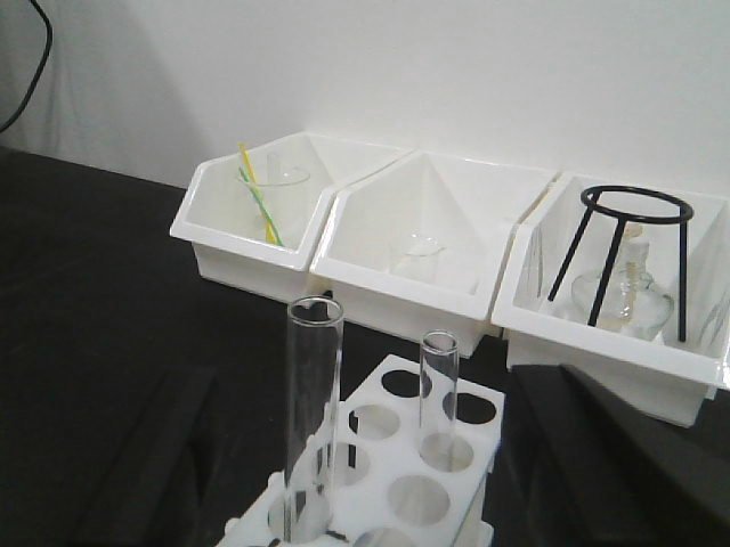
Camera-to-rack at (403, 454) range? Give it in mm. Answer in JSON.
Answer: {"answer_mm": 247}
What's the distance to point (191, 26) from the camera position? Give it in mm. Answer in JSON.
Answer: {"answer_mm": 739}
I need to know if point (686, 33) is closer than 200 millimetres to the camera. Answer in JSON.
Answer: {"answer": false}
